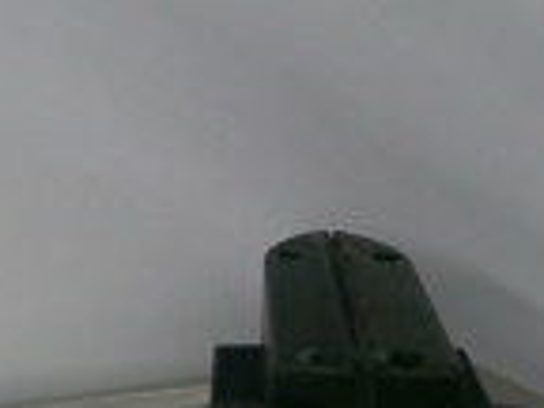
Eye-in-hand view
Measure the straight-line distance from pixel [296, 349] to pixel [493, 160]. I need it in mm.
~66 mm.
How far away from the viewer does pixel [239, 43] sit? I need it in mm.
~141 mm.
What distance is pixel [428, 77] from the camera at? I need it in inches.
~5.5 in.
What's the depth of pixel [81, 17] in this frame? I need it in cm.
~14.2 cm.
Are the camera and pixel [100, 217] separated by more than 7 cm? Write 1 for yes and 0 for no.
1
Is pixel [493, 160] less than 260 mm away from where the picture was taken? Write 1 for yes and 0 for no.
1
